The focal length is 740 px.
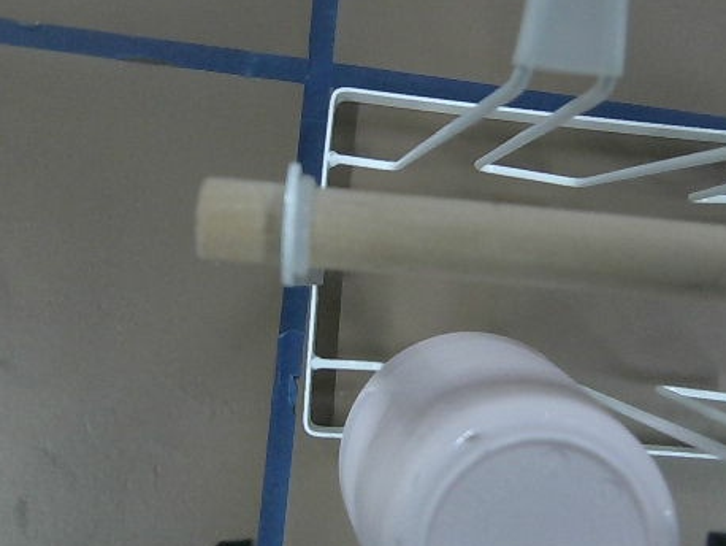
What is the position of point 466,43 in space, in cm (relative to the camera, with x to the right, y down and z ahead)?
(4.1, -9.1, 29.1)

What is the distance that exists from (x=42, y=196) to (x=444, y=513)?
220 millimetres

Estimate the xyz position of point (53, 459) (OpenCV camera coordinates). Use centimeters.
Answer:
(-11.7, 7.0, 28.7)

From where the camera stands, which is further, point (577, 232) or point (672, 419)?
point (672, 419)

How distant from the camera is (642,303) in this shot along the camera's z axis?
289mm

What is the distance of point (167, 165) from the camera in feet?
0.950

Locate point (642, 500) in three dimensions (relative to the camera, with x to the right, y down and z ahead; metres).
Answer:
(0.052, 0.042, 0.132)

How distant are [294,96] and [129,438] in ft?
0.478

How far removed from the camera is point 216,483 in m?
0.287

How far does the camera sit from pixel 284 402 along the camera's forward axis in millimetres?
288

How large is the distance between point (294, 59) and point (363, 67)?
0.089 ft

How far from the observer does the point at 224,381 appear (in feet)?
0.945

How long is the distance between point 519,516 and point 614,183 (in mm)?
193

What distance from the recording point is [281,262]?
0.118 m

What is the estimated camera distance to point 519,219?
117 mm

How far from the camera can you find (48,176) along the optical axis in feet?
0.948

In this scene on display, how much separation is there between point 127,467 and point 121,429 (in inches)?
0.58

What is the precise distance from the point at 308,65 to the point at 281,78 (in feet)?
0.038

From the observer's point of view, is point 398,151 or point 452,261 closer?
point 452,261

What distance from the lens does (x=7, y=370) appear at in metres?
0.288
